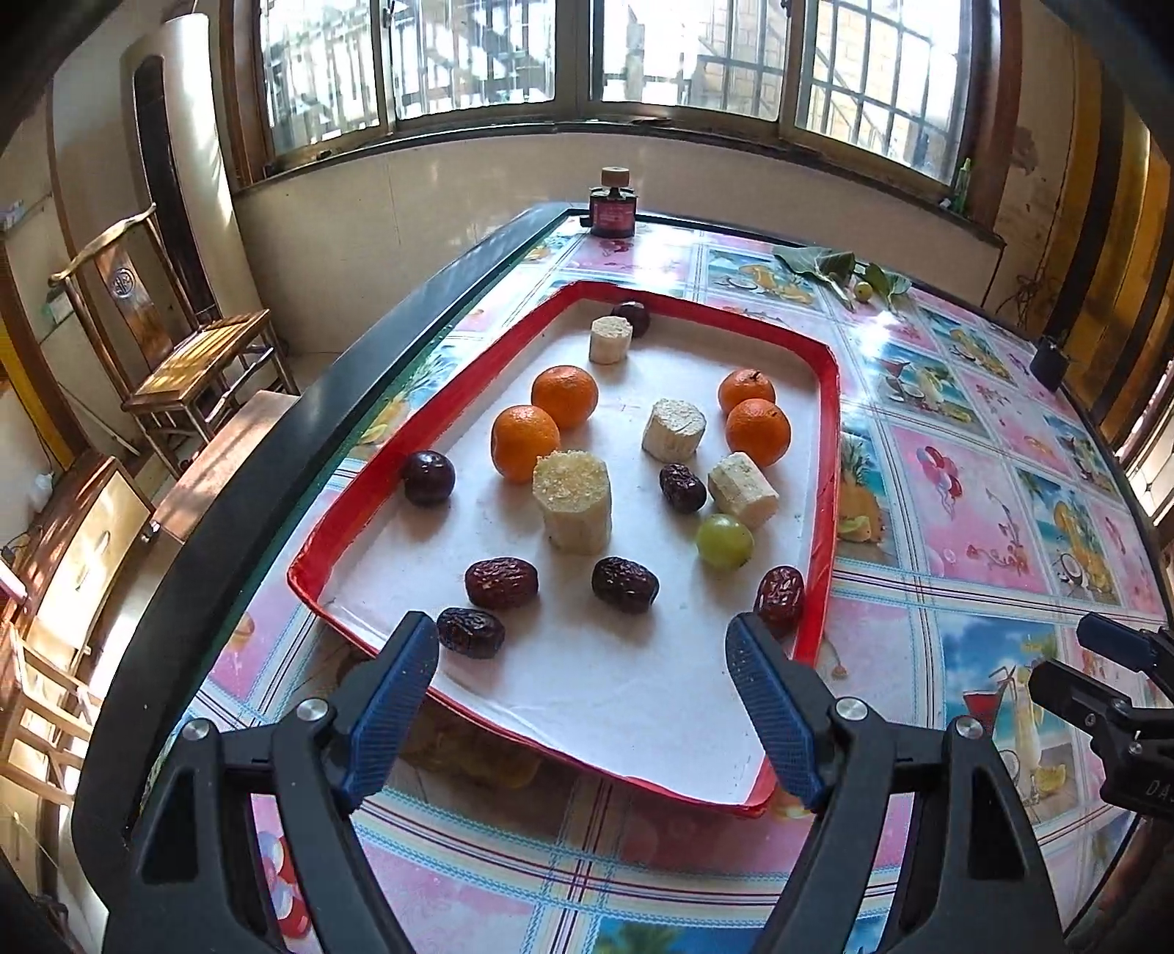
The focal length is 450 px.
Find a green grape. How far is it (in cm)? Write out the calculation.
Position in the image: (723, 541)
Endpoints: (713, 566), (736, 519)
Apparent span = √((736 − 713)² + (566 − 519)²) = 52 px
Physical span ≈ 2.1 cm
Depth = focal length × physical span / apparent span = 450 × 2.1 / 52 = 18.2 cm
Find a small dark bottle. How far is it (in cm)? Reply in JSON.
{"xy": [613, 203], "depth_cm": 43.6}
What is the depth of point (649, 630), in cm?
16.8
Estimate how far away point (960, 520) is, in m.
0.204
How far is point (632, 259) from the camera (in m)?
0.419
